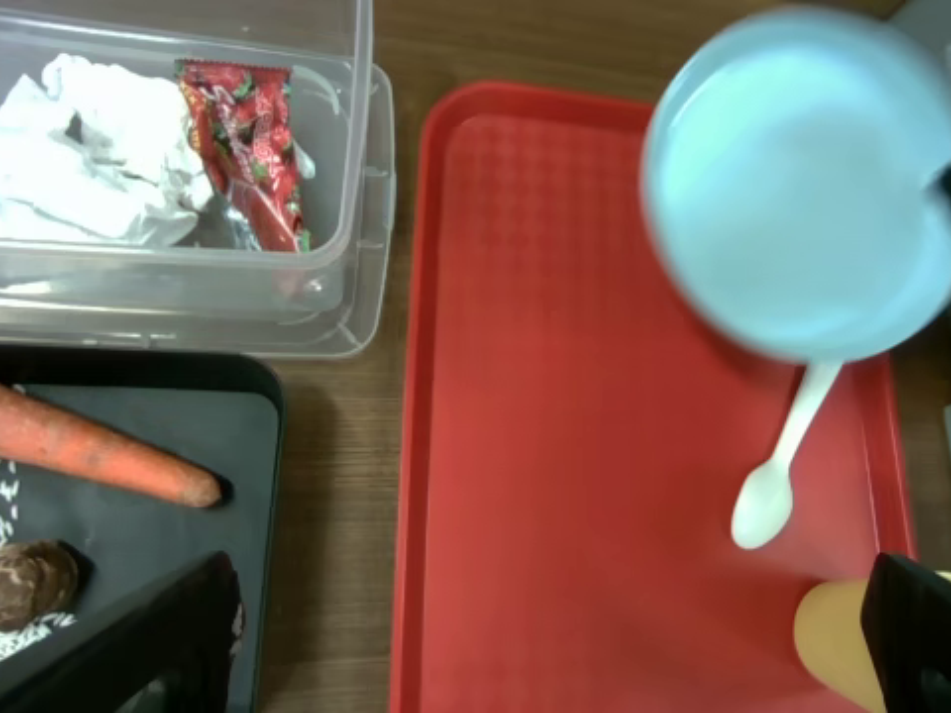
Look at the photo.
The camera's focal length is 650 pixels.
Input: Up or down, and how much, to bring the fingers in line with the red tray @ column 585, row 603 in the wrist camera picture, in cm? Roughly is fine. Just the number. Use signs: + is up.
Output: -19
Input: Up or down, and how much, to bring the fingers in line with the red wrapper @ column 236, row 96 in the wrist camera picture, in cm? Roughly is fine. Just the number. Positive means up.
Output: 5
Input: Am I to the right of the red tray, meaning I should slide left? (yes/no)
Output: no
Input: Question for the scene: gripper goes 7 cm ahead in its facing direction — is the red tray still beyond it? (yes/no)
Output: yes
Input: I need to know whether the white spoon is less than 76 cm from the hand's fingertips. (yes/no)
Output: yes
Input: is the gripper right of the red wrapper
(yes/no)
Output: yes
